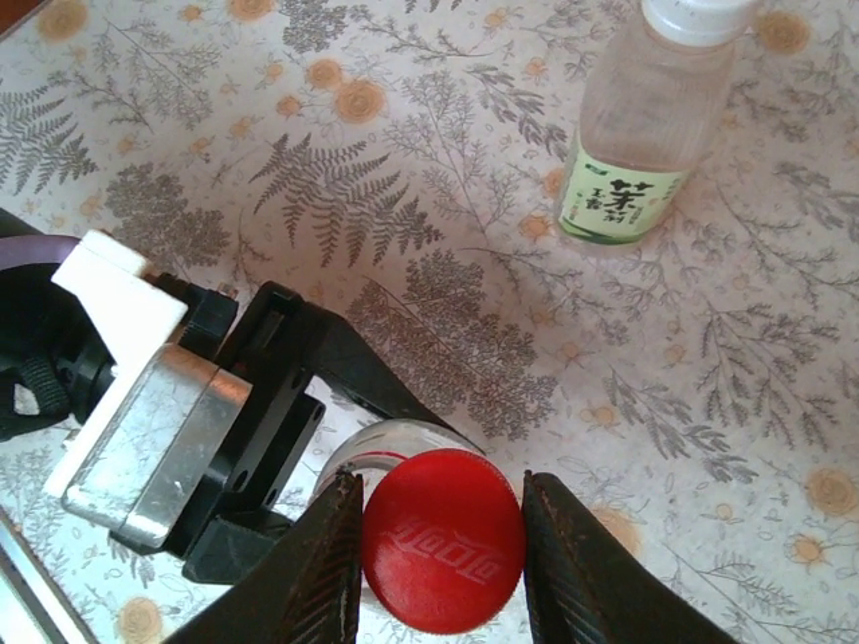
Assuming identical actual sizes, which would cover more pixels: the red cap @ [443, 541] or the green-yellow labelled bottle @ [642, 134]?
the red cap
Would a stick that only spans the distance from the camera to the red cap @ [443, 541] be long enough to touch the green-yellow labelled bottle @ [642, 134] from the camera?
no
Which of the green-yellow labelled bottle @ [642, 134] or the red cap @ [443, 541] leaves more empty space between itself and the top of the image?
the red cap
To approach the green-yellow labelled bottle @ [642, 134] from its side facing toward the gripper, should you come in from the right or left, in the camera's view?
left
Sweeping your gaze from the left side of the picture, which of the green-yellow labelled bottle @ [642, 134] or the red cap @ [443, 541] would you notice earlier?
the red cap
